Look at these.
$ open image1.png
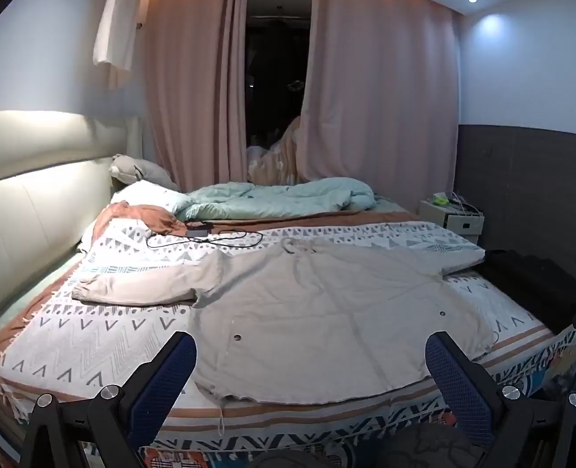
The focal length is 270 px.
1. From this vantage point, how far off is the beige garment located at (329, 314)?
592 mm
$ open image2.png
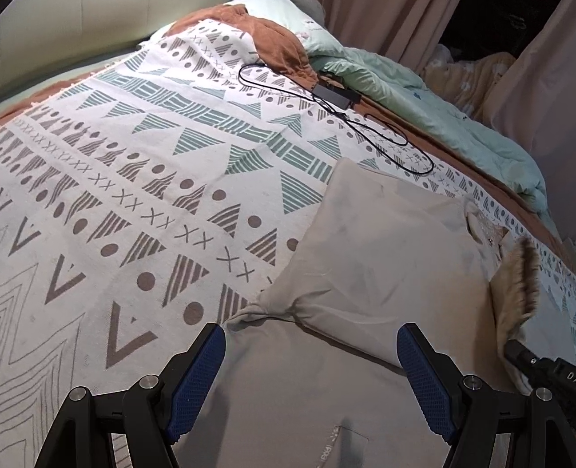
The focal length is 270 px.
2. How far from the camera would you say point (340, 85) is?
700 mm
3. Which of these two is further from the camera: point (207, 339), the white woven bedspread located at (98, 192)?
the white woven bedspread located at (98, 192)
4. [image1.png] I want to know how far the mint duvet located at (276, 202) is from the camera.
1557 mm
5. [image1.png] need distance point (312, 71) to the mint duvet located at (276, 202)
983 mm
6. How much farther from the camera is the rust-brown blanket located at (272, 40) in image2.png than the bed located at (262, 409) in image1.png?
256 mm
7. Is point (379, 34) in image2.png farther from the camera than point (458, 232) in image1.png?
nope
